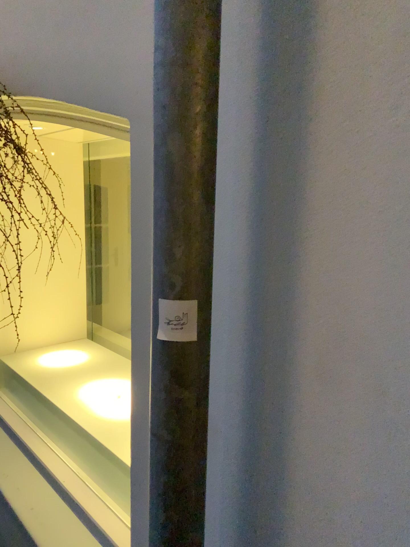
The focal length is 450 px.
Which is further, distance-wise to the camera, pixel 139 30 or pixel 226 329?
pixel 139 30

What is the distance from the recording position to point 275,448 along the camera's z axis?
630 millimetres

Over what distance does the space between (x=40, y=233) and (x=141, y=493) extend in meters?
0.68

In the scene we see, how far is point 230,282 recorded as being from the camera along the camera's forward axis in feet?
2.20

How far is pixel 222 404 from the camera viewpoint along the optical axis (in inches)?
27.8

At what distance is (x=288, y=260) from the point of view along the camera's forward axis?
0.59 metres

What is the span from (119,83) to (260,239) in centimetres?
45

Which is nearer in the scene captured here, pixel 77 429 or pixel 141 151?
pixel 141 151

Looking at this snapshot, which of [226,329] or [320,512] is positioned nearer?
[320,512]

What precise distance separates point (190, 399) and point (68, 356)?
5.87 ft

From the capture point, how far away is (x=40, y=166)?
4.07 feet

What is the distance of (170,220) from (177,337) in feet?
0.45

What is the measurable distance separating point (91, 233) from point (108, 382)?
74 centimetres

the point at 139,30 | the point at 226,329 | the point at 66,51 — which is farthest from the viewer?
the point at 66,51

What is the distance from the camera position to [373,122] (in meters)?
0.49

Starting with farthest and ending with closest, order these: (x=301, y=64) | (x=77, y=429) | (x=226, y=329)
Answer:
(x=77, y=429)
(x=226, y=329)
(x=301, y=64)

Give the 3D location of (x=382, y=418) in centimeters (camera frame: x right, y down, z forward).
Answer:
(20, 17, 50)

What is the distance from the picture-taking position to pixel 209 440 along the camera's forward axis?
2.42ft

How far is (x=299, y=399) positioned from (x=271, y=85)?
1.35 feet

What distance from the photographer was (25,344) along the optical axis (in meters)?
2.33

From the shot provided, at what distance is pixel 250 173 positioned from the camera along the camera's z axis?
2.05 feet

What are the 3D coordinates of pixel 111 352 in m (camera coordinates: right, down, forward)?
(-0.47, 0.43, 2.31)

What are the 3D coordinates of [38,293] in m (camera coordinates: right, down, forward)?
(-0.80, 0.12, 2.20)
